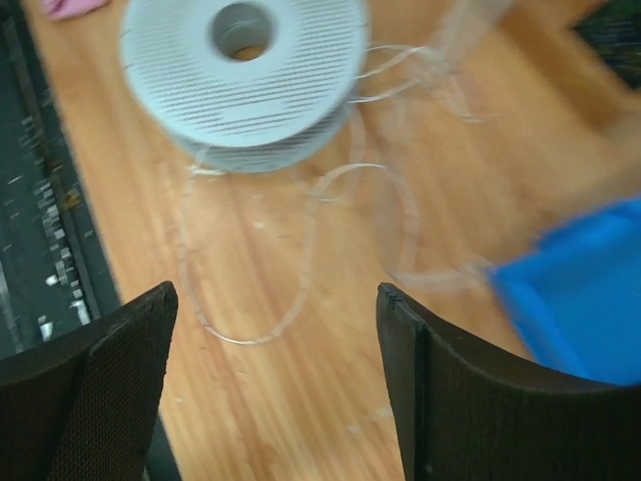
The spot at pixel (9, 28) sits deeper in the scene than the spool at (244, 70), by 7.6 cm.
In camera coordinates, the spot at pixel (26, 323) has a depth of 36.5 cm.
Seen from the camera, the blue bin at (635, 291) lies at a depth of 37.8 cm.
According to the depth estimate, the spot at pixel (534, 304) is 32.0 cm from the camera.
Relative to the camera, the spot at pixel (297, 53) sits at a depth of 33.9 cm.
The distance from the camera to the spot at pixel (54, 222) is 38.1 cm.
